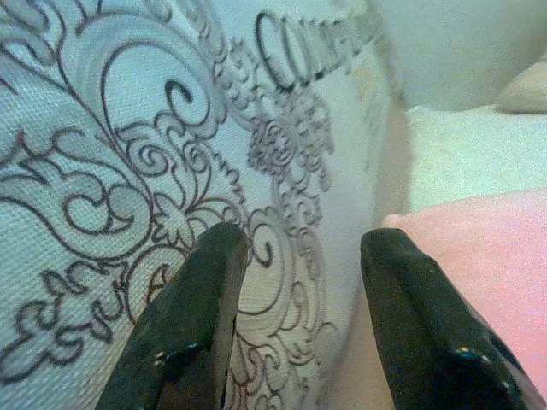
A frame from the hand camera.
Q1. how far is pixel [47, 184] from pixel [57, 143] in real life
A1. 1.3 cm

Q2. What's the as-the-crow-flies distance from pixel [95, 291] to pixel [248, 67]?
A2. 14.6 cm

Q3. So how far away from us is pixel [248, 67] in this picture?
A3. 19.3 cm

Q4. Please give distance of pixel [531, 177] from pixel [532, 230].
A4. 39.6 cm

